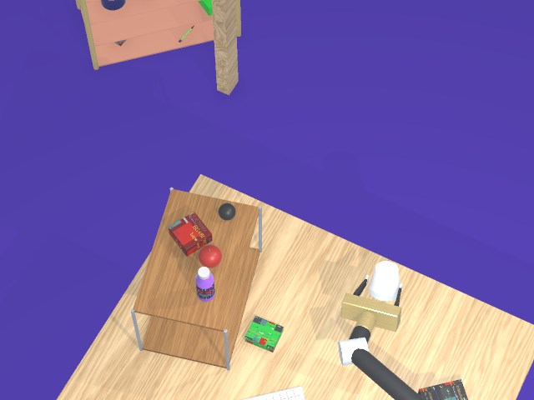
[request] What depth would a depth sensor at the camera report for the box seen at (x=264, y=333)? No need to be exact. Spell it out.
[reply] Eleven feet.
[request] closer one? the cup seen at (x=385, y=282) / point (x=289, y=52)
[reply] The cup seen at (x=385, y=282).
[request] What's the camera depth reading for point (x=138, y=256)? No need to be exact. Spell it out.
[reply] Fifteen feet.
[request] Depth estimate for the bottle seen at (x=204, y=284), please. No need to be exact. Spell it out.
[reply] Ten feet.
